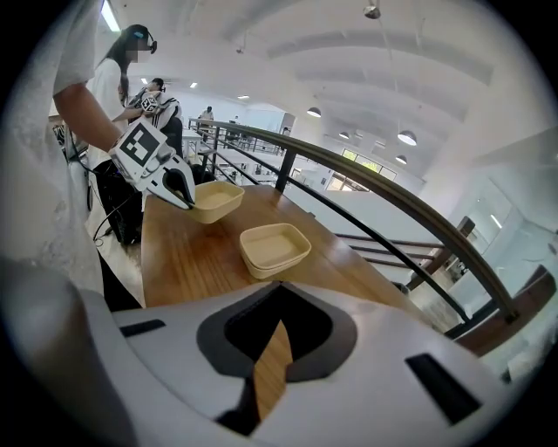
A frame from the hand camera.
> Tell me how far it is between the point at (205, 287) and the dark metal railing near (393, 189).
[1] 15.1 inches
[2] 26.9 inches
[2] 26.9 inches
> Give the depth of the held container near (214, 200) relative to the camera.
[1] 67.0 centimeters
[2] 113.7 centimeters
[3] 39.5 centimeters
[3] 39.5 centimeters
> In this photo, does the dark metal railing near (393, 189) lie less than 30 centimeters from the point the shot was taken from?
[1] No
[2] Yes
[1] No
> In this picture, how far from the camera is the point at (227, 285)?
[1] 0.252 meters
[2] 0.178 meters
[1] 0.252 meters
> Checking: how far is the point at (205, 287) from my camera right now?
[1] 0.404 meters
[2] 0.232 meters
[2] 0.232 meters
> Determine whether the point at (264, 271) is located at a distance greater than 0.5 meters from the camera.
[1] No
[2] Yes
[1] No
